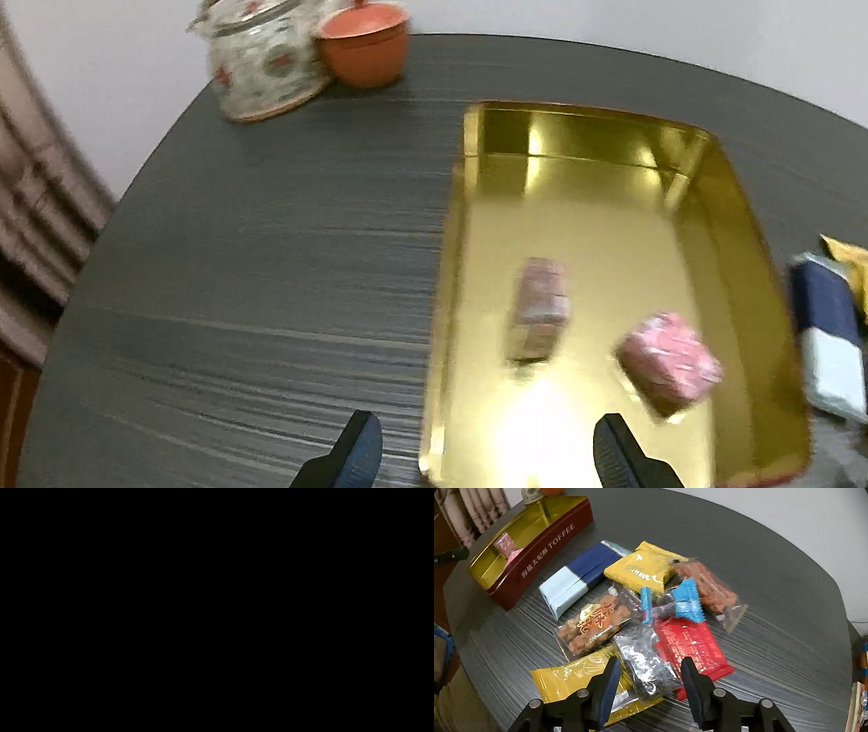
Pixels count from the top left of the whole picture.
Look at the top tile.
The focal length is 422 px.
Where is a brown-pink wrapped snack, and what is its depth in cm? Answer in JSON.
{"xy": [539, 304], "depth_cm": 17.9}
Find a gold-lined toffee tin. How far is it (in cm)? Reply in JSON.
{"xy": [744, 229], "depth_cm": 21.8}
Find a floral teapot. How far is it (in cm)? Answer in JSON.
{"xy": [262, 45], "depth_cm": 27.2}
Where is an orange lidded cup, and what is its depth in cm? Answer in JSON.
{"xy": [364, 41], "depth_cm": 28.8}
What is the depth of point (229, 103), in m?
0.31
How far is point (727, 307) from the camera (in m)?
0.23
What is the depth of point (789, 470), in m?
0.15
